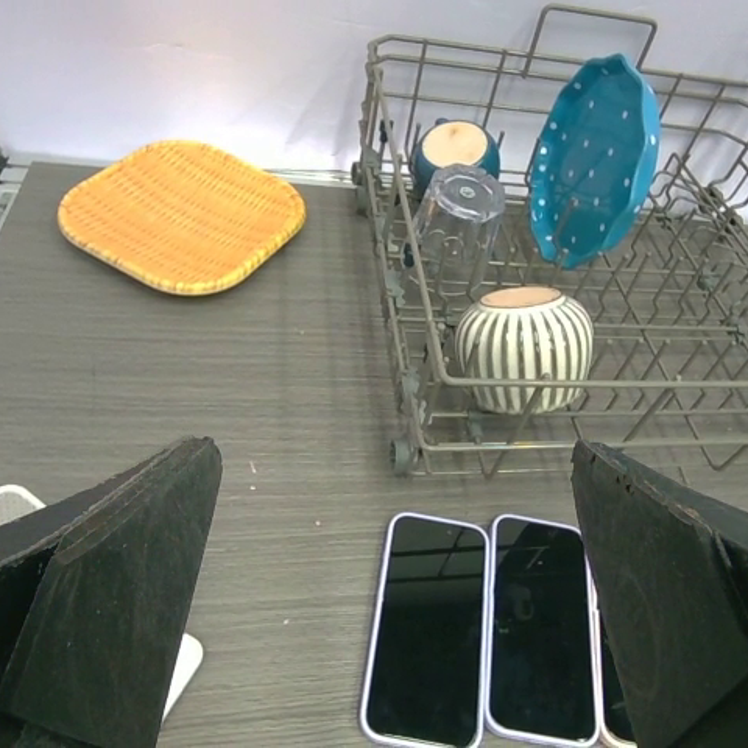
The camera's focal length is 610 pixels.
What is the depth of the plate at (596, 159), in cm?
53.2
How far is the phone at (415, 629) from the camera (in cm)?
40.3
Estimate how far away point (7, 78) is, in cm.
61.1
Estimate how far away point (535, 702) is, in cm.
38.2
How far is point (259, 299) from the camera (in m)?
0.57
